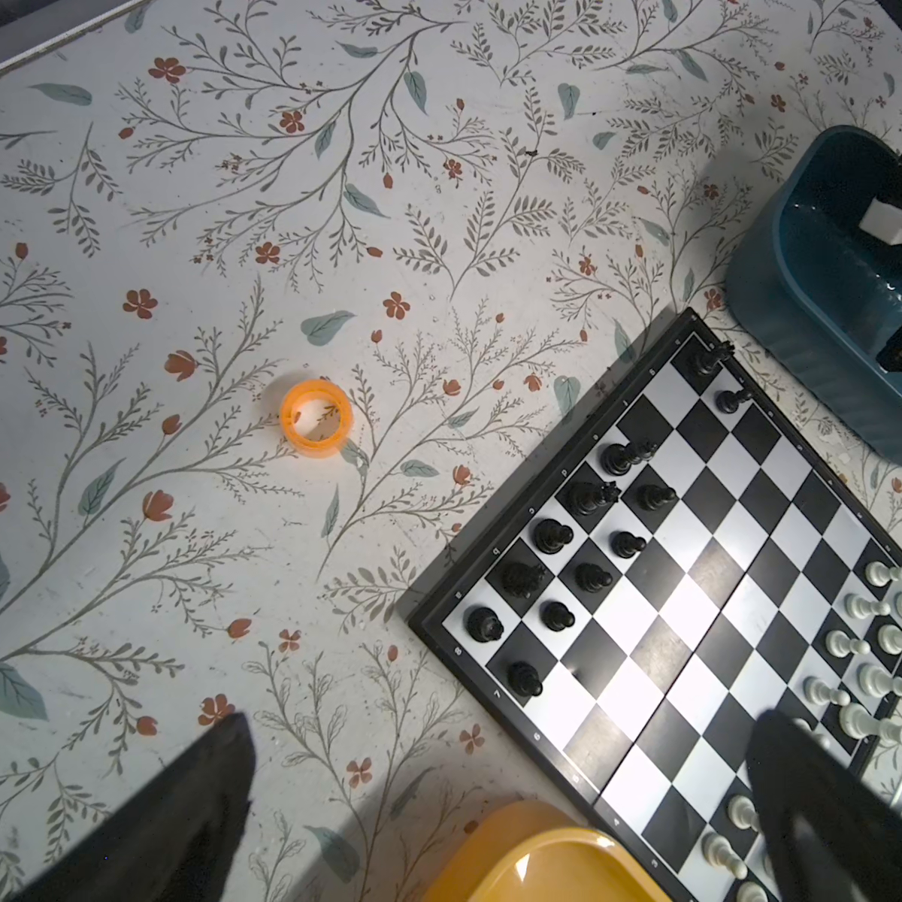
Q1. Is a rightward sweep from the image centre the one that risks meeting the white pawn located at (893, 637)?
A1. yes

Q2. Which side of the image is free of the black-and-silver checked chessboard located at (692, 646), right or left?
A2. left

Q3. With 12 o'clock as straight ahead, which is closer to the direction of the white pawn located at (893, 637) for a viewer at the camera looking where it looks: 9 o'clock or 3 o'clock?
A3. 3 o'clock

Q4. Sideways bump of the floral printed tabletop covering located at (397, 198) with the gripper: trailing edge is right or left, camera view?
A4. right

